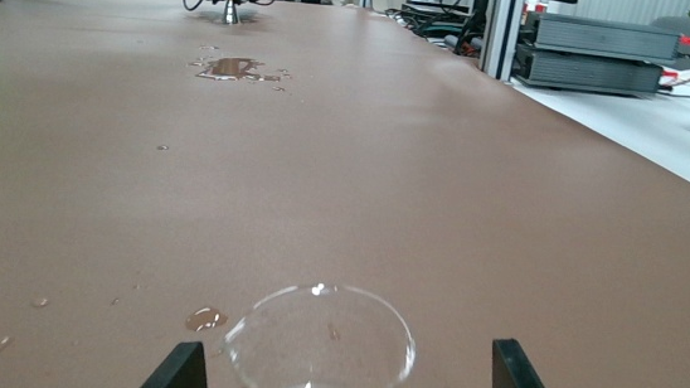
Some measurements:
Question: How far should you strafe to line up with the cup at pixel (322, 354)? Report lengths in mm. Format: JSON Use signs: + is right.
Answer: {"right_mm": -15}

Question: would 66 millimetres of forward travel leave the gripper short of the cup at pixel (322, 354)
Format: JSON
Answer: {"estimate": false}

